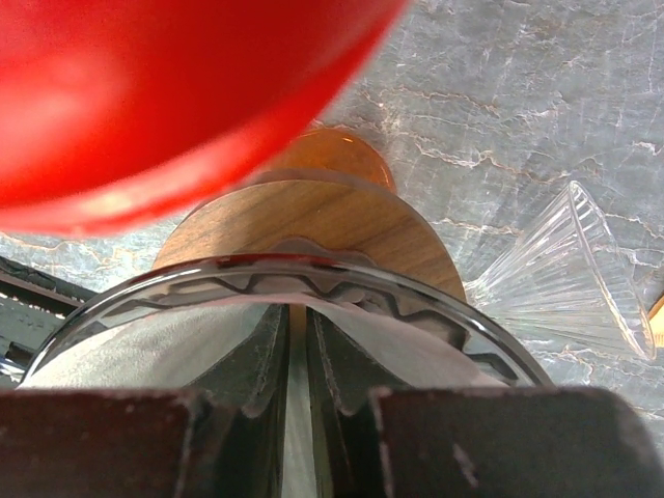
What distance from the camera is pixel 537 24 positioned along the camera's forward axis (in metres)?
0.23

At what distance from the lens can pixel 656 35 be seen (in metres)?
0.23

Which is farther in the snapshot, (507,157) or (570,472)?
(507,157)

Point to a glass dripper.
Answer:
(451,304)

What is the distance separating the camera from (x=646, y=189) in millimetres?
264

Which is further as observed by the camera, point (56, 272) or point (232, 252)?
point (56, 272)

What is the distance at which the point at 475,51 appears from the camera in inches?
9.15

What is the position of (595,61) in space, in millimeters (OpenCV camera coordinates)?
(133, -95, 235)

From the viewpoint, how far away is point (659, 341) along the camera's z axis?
0.30 metres

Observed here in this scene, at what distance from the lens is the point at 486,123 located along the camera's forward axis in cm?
24.8

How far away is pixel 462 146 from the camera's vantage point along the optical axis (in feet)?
0.83

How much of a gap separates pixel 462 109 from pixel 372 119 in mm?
48

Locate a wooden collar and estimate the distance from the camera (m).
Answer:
(322,219), 0.123 m

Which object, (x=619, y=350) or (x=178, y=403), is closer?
(x=178, y=403)

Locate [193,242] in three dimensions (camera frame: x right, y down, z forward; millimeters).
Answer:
(-40, -2, 126)

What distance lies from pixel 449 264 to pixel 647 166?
0.20 metres

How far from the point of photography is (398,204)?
0.410ft

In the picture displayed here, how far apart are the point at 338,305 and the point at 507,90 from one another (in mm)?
186

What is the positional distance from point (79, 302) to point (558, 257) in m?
0.32

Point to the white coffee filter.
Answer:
(126,347)
